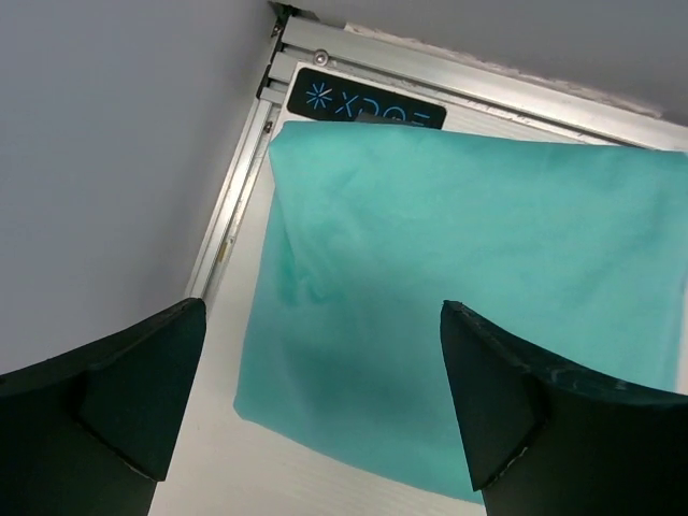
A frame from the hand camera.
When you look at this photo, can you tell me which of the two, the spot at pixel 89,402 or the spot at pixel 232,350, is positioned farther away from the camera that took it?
the spot at pixel 232,350

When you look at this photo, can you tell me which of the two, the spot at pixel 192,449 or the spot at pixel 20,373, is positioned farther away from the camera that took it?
the spot at pixel 192,449

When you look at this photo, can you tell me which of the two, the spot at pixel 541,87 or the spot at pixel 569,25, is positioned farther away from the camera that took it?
the spot at pixel 541,87

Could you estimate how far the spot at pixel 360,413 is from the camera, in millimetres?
around 267 mm

